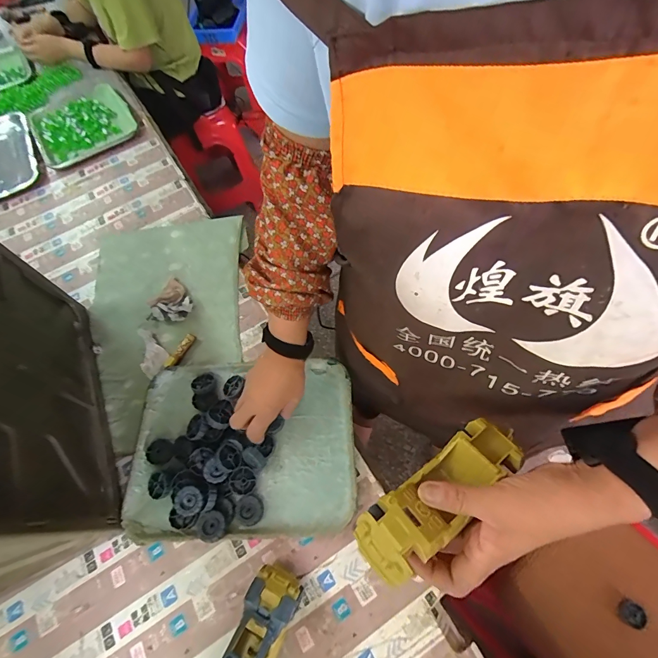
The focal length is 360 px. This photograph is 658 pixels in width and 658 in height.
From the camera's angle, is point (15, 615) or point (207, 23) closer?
point (15, 615)

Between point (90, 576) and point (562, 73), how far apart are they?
71.3 cm

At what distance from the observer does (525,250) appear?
20.5 centimetres

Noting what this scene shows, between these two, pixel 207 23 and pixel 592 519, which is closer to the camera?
pixel 592 519

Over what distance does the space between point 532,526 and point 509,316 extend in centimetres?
15.3

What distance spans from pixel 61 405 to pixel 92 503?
0.144 meters

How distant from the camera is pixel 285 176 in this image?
0.343 m

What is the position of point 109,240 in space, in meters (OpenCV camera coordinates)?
(-0.459, -0.186, 0.746)

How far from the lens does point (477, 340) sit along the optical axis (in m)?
0.289

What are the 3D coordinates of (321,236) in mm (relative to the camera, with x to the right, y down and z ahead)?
(-9, -103, 398)

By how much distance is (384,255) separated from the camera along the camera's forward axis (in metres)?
0.254

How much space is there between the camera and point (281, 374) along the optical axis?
0.487m

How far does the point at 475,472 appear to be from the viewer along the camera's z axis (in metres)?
0.316

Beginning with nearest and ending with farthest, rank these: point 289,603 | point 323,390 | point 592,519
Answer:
point 592,519, point 289,603, point 323,390

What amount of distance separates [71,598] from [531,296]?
66.8cm

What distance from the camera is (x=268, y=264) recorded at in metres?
0.427

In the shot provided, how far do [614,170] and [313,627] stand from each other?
21.88 inches

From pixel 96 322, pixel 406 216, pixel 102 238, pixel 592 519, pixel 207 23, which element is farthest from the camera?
pixel 207 23

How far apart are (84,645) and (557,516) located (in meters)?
0.589

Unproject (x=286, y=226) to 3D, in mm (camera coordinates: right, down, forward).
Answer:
(-47, -114, 394)

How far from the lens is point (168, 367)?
61.4 centimetres

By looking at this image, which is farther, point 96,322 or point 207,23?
point 207,23

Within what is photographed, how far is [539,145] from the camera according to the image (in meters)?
0.160
